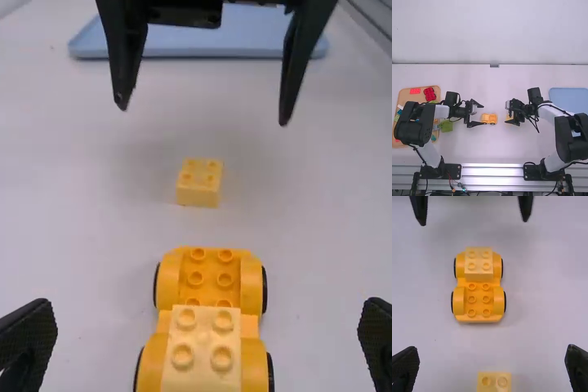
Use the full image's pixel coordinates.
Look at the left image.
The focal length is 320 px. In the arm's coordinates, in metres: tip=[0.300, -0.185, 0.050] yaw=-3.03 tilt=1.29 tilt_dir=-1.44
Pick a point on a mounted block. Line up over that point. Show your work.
Mounted block: at (203, 347)
Spot straight below the gripper: (219, 372)
Error right in the image ≈ -0.006 m
Error up in the image ≈ 0.010 m
Image right, in the arm's axes = (cos(yaw), sin(yaw)) = (cos(-3.03), sin(-3.03)) = (-0.994, -0.111)
Image up, in the arm's axes = (-sin(yaw), cos(yaw)) = (0.111, -0.994)
Move = error right × image right + error up × image up = -0.006 × (-0.994, -0.111) + 0.010 × (0.111, -0.994) = (0.007, -0.009) m
Goal = tip + move = (0.300, -0.185) + (0.007, -0.009) = (0.307, -0.194) m
Distance to move = √(0.007² + (-0.009)²) = 0.011 m
Lined up before the move (within 0.02 m)? 0.011 < 0.02, so yes
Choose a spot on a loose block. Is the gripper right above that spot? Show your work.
Loose block: at (199, 194)
Spot straight below the gripper: (219, 372)
Error right in the image ≈ -0.012 m
Error up in the image ≈ 0.132 m
Image right, in the arm's axes = (cos(yaw), sin(yaw)) = (cos(-3.03), sin(-3.03)) = (-0.994, -0.111)
Image up, in the arm's axes = (-sin(yaw), cos(yaw)) = (0.111, -0.994)
Move = error right × image right + error up × image up = -0.012 × (-0.994, -0.111) + 0.132 × (0.111, -0.994) = (0.027, -0.130) m
Goal = tip + move = (0.300, -0.185) + (0.027, -0.130) = (0.327, -0.315) m
Distance to move = √(0.027² + (-0.130)²) = 0.133 m
Lined up (within 0.02 m)? 0.133 ≥ 0.02, so no
